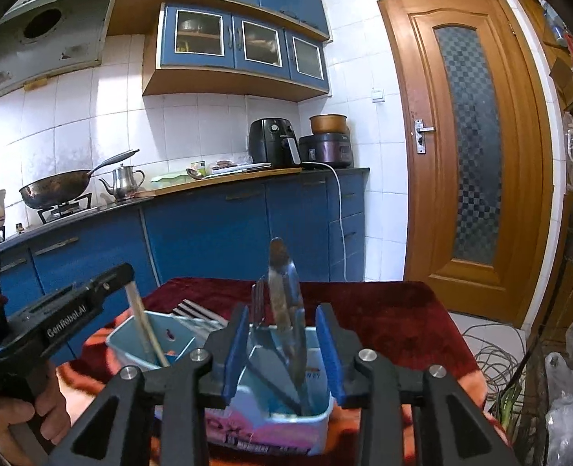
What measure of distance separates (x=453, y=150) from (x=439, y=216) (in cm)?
35.1

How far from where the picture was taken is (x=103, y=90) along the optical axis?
29.93 inches

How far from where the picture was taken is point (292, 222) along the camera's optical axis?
3.394 feet

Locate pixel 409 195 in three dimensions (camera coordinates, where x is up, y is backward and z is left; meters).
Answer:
(0.208, -1.175, -0.664)

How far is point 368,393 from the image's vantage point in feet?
0.200

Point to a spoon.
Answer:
[282,290]

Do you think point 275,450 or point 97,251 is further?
point 97,251

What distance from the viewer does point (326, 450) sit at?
0.151m

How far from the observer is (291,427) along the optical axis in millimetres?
125

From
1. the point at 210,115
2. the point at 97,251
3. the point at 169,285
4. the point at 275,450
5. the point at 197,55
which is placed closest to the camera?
the point at 275,450

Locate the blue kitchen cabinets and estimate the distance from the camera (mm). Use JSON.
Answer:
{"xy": [209, 235], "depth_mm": 774}

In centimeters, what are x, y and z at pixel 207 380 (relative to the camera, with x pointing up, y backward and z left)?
(-4.8, -6.5, 2.6)

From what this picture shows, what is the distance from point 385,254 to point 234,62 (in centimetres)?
138.9

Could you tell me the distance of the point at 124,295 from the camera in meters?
0.586

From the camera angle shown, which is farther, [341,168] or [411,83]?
[341,168]

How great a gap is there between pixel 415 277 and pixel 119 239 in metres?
1.409

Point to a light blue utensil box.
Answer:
(280, 416)

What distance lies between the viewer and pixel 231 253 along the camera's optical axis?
2.768 feet

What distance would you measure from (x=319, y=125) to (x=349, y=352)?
1393mm

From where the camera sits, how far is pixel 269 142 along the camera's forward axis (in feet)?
3.697

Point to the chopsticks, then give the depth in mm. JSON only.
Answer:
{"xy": [143, 322], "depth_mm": 193}

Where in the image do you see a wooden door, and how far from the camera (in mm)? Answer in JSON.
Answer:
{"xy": [469, 149], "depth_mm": 876}

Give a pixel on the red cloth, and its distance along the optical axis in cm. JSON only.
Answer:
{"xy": [398, 322], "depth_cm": 30.5}
